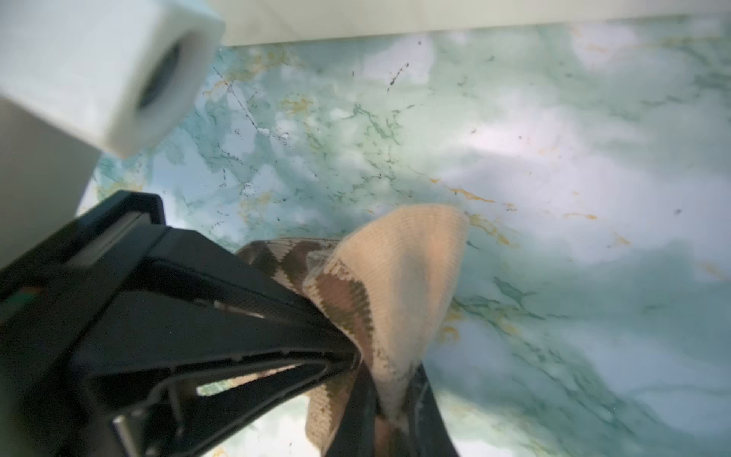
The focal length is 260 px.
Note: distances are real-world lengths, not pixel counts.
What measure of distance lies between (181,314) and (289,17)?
0.444 ft

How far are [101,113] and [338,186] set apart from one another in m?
0.098

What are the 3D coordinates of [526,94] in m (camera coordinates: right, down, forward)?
(0.057, -0.049, 0.104)

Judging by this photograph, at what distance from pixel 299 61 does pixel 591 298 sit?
0.178 metres

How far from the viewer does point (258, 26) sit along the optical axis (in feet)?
0.462

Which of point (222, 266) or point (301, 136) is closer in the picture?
point (222, 266)

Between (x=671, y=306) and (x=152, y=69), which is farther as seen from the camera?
(x=671, y=306)

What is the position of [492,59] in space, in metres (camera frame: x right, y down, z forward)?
(0.045, -0.065, 0.108)

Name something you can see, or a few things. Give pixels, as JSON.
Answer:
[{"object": "socks", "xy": [404, 285]}]

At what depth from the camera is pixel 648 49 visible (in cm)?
8.9

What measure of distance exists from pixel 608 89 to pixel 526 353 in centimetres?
10.0

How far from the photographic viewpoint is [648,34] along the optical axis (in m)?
0.089

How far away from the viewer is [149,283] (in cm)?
8.3

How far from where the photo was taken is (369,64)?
0.130 meters

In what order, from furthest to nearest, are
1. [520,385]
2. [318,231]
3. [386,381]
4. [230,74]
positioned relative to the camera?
[230,74]
[318,231]
[520,385]
[386,381]

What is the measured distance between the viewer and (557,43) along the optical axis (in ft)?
0.326

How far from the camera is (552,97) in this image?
10.0 centimetres

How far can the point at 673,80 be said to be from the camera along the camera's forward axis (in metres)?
0.087
